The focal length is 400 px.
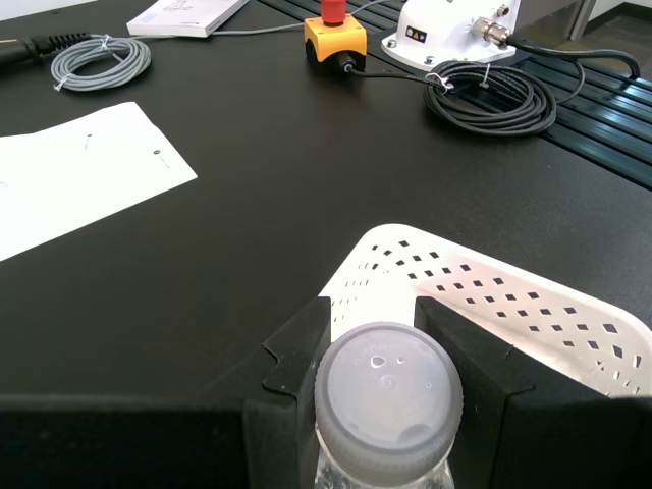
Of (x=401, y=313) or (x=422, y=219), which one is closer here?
(x=401, y=313)

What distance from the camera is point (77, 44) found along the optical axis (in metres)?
0.626

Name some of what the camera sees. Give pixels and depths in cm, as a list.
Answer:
- white cap (388, 402): 7.3 cm

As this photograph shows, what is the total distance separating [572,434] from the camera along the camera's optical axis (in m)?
0.045

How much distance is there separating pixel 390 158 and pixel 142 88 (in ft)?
1.268

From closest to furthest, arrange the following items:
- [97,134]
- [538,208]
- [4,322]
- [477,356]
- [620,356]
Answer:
[477,356] < [620,356] < [4,322] < [538,208] < [97,134]

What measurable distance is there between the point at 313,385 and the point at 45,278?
37.1 cm

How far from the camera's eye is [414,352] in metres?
0.080

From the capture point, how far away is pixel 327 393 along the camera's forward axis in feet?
0.246

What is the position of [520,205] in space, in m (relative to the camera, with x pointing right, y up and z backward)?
(0.187, 0.041, -0.403)

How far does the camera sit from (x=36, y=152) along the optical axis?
46.7 cm

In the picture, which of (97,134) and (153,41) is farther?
(153,41)

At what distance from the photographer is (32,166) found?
44.8 cm

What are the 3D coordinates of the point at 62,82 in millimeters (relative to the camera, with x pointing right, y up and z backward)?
(-389, 233, -560)

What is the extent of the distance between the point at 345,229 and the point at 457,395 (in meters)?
0.311

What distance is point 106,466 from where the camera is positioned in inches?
1.41

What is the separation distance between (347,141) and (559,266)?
10.52 inches

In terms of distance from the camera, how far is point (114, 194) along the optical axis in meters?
0.417
